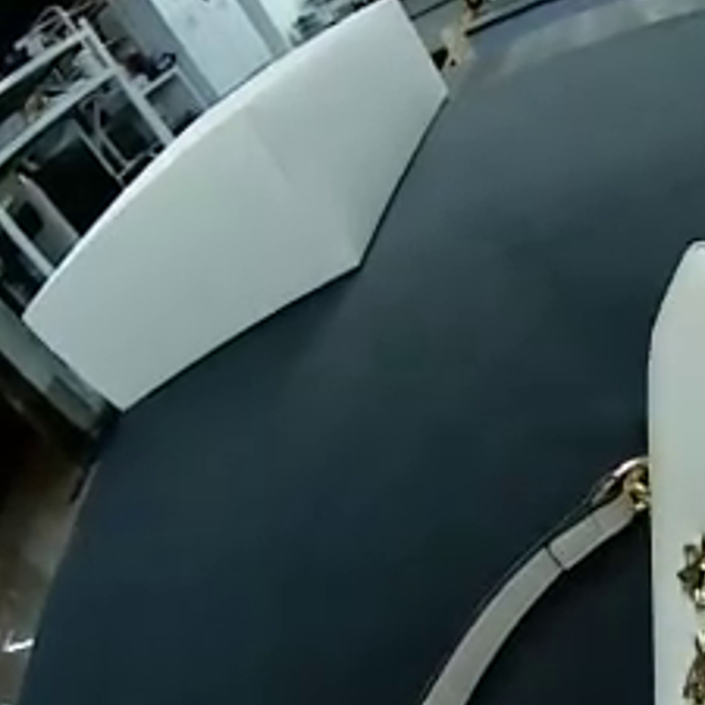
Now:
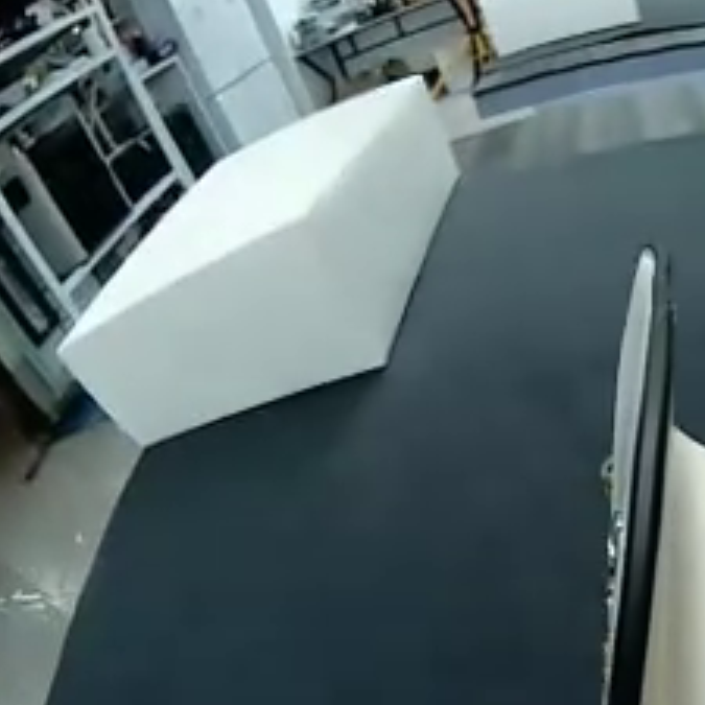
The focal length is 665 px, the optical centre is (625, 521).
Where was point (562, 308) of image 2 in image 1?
[553, 176]
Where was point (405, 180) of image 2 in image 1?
[374, 85]
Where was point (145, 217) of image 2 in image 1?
hidden
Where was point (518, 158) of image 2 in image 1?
[511, 64]
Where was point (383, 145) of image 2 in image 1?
[346, 56]
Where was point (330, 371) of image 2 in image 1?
[301, 284]
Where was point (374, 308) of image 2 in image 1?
[342, 210]
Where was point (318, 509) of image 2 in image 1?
[278, 428]
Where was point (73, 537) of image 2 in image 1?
hidden
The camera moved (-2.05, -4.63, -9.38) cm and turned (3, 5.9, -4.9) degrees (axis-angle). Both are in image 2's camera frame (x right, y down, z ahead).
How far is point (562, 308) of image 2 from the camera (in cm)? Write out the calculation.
Match in image 1: (553, 176)
Lens distortion: too large to triangulate
Estimated depth ≈ 48.9 cm
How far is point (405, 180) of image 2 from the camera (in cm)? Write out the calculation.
Match in image 1: (374, 85)
Lens distortion: too large to triangulate
Estimated depth ≈ 56.2 cm
